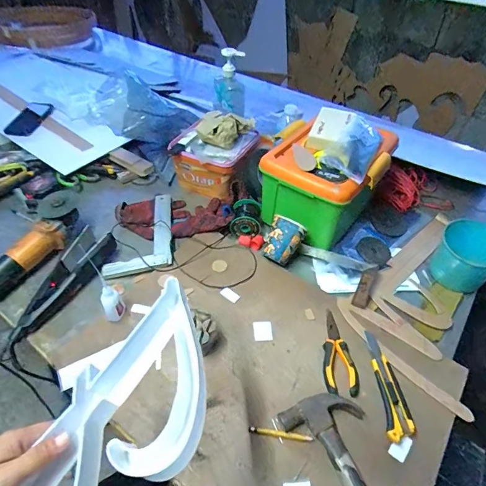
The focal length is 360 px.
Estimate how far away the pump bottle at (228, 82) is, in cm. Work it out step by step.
Edge pixels: (230, 47), (228, 112)
True size across the line of sight ≈ 17.8 cm
Size in pixels = √((230 − 228)² + (112 − 47)²) = 65 px
Distance from the camera = focal length × true size / size in pixels = 360 × 17.8 / 65 = 98.6 cm
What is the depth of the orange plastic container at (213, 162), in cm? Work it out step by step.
Edge pixels: (169, 144), (242, 170)
True size across the line of sight ≈ 20.8 cm
Size in pixels = √((242 − 169)² + (170 − 144)²) = 77 px
Distance from the camera = focal length × true size / size in pixels = 360 × 20.8 / 77 = 97.2 cm
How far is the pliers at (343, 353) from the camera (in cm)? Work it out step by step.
Edge pixels: (328, 310), (355, 397)
True size across the line of sight ≈ 16.1 cm
Size in pixels = √((355 − 328)² + (397 − 310)²) = 91 px
Distance from the camera = focal length × true size / size in pixels = 360 × 16.1 / 91 = 63.7 cm
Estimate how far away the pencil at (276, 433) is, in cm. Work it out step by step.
Edge pixels: (248, 429), (313, 440)
True size across the line of sight ≈ 9.9 cm
Size in pixels = √((313 − 248)² + (440 − 429)²) = 66 px
Distance from the camera = focal length × true size / size in pixels = 360 × 9.9 / 66 = 54.0 cm
